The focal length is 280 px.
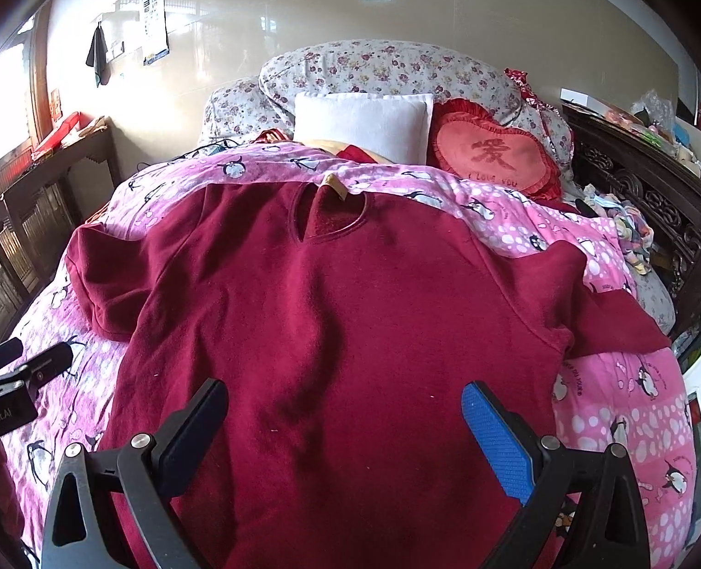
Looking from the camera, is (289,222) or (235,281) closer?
(235,281)

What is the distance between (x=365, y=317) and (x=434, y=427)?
93 millimetres

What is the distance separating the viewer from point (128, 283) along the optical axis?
230 mm

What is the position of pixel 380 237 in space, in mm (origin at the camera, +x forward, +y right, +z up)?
(240, 26, 40)

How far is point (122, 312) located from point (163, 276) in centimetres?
6.0

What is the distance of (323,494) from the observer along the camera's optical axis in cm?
13.1

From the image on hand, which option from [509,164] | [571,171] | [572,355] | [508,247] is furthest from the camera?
[571,171]

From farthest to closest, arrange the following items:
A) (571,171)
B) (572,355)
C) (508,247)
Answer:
(571,171) > (508,247) > (572,355)

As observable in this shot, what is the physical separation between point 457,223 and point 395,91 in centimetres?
69.5

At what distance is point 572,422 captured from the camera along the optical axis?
0.513 ft

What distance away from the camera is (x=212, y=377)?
190 mm

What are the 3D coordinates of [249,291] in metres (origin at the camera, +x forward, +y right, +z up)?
(0.237, -0.089, -0.005)

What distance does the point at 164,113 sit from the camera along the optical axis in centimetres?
105.1

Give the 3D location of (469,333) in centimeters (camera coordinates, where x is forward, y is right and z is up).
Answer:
(19.1, 8.7, -3.5)

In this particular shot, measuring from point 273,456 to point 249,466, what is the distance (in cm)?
1.9

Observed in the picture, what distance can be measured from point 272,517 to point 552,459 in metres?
0.151

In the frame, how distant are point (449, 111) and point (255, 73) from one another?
0.855m

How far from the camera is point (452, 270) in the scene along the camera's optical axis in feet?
0.725

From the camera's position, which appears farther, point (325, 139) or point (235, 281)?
point (325, 139)

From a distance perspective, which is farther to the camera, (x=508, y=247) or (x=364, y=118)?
(x=364, y=118)

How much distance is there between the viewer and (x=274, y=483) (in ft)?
0.442

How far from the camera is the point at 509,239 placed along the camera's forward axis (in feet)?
1.074

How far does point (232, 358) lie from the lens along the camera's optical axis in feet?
0.661
